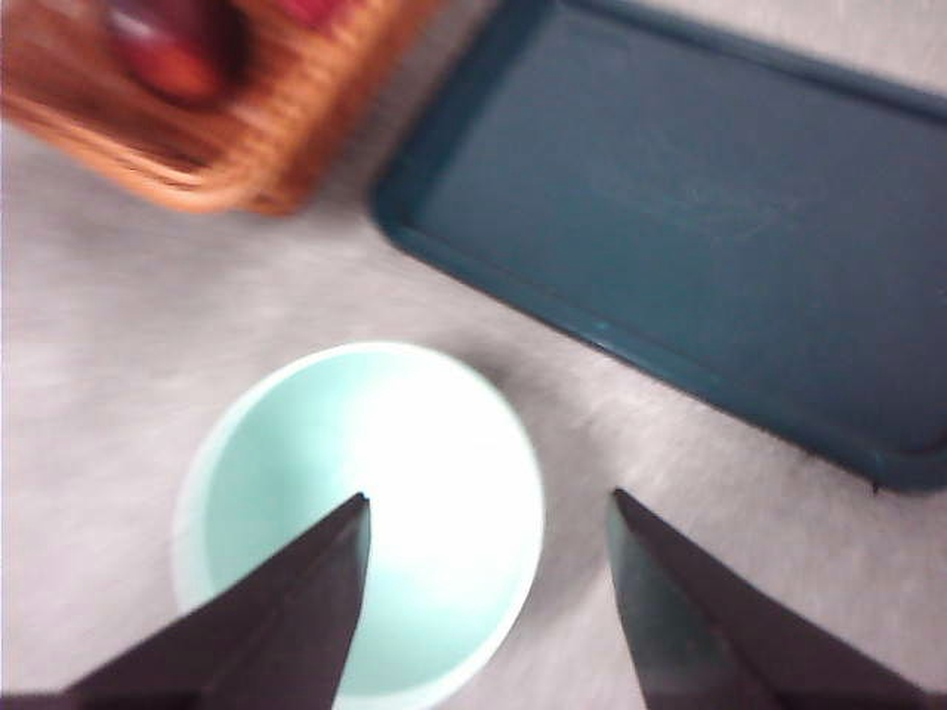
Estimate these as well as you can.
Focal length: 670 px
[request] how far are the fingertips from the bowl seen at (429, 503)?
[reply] Roughly 5.8 inches.
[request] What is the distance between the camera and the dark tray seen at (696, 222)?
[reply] Looks like 10.9 inches.
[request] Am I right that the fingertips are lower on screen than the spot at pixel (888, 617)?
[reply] Nope.
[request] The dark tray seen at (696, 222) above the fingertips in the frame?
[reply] Yep.
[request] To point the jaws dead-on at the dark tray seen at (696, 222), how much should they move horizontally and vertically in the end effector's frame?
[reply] The sideways and vertical offset from the gripper's axis to the dark tray seen at (696, 222) is 3.4 inches to the right and 0.9 inches up.
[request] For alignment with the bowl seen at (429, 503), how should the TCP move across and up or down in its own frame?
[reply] To center the bowl seen at (429, 503) on the tool axis, the gripper moves 0.9 inches to the left and 3.1 inches down.
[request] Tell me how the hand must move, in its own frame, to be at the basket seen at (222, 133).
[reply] You'd move 5.2 inches to the left, 2.1 inches up and 9.8 inches forward.
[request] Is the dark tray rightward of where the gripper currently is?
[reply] Yep
